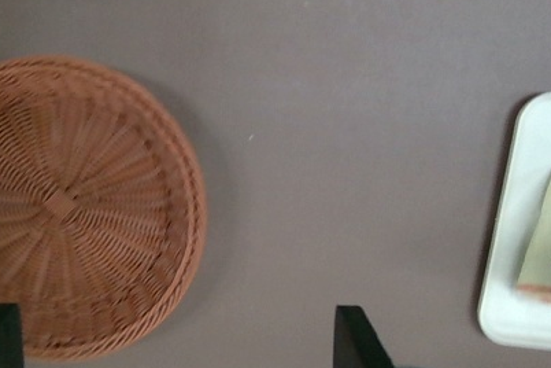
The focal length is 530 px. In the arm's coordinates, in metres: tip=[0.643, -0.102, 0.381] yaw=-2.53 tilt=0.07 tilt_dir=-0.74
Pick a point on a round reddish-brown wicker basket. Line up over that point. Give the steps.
Round reddish-brown wicker basket: at (51, 197)
Going straight down, the gripper lands at: (213, 156)
Offset right in the picture: about -0.161 m
Offset up in the picture: about -0.038 m
Picture right, in the arm's axes = (cos(yaw), sin(yaw)) = (cos(-2.53), sin(-2.53)) = (-0.819, -0.574)
Picture up, in the arm's axes = (-sin(yaw), cos(yaw)) = (0.574, -0.819)
Move = offset right * picture right + offset up * picture up = -0.161 * (-0.819, -0.574) + (-0.038) * (0.574, -0.819) = (0.110, 0.124) m
Target = tip + move = (0.643, -0.102) + (0.110, 0.124) = (0.753, 0.022) m
Distance to move = sqrt(0.110^2 + 0.124^2) = 0.166 m
Lined up to begin with (within 0.02 m)? 0.166 >= 0.02, so no
